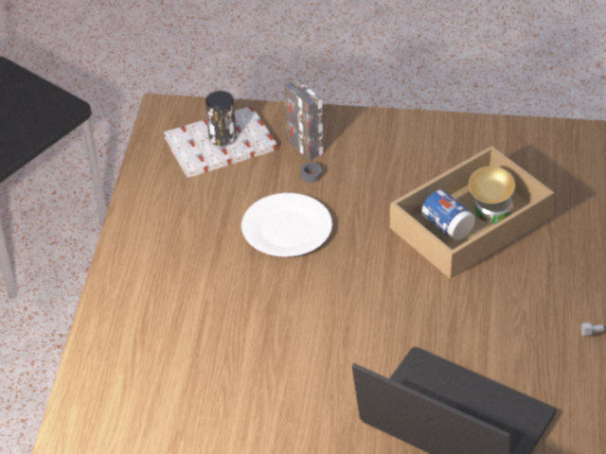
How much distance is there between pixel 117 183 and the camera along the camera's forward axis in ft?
10.88

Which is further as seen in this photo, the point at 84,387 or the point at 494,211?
the point at 494,211

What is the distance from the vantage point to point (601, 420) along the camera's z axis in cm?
280.0

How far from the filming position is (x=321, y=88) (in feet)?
15.97

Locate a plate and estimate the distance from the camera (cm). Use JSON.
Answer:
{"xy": [286, 224], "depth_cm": 320.3}

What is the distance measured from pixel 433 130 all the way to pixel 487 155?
204 millimetres

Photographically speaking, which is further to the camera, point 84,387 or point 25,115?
point 25,115

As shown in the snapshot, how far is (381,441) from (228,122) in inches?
35.94

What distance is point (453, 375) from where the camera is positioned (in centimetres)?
287.3

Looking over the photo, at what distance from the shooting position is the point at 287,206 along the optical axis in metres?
3.24

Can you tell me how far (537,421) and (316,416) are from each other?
1.406 ft

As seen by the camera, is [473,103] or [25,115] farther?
[473,103]

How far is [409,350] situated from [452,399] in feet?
0.52

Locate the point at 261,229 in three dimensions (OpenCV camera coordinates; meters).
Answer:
(-0.091, 0.005, 3.194)

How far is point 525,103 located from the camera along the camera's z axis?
188.46 inches

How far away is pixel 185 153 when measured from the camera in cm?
335.9

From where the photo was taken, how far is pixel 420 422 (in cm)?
267.0

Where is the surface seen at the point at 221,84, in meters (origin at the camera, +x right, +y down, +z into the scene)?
(-0.279, -0.485, 4.895)
